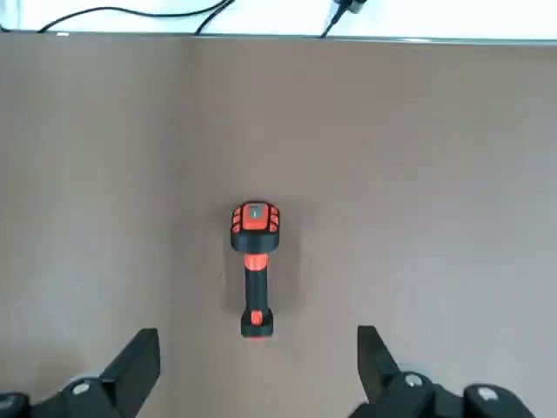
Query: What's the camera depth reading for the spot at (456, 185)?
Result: Approximately 21.2 inches
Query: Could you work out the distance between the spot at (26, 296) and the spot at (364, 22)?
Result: Approximately 27.0 inches
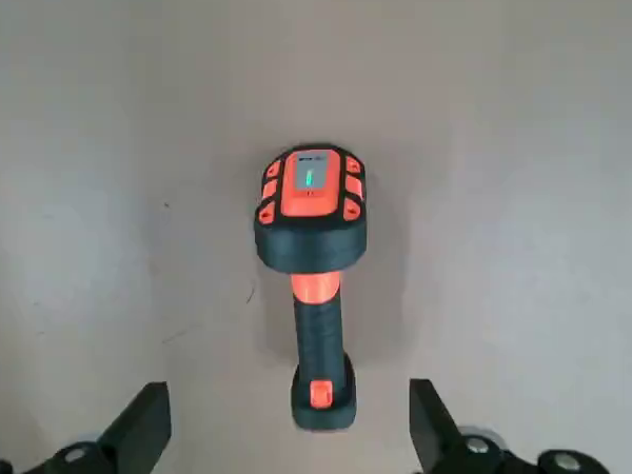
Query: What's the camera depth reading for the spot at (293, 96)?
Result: Approximately 11.5 inches
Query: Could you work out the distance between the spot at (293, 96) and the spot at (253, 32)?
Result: Approximately 2.0 inches
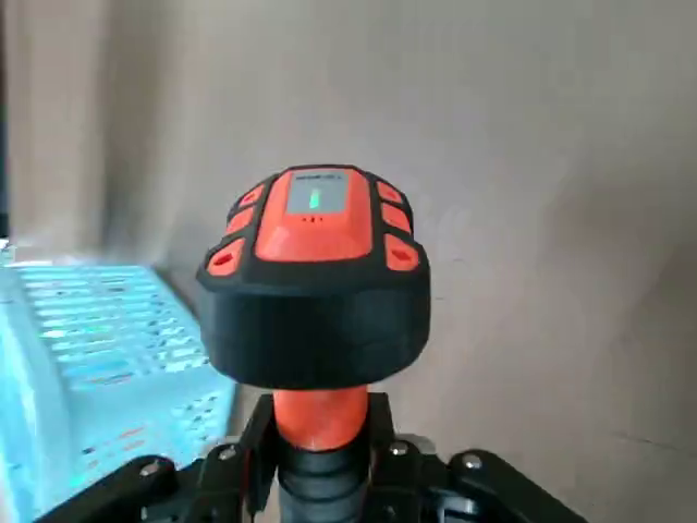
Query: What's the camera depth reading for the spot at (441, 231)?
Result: Approximately 10.3 inches
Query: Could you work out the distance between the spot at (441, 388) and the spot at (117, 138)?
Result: Approximately 24.0 inches
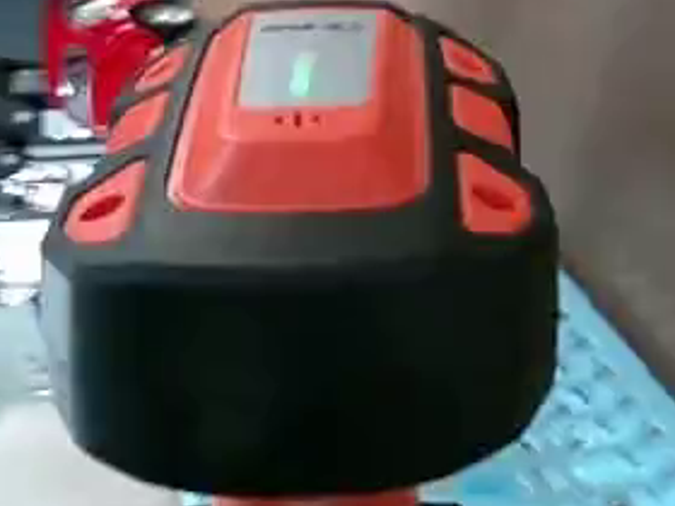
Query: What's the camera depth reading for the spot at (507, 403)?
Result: Approximately 4.6 inches
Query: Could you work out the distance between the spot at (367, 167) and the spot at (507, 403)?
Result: Approximately 1.4 inches
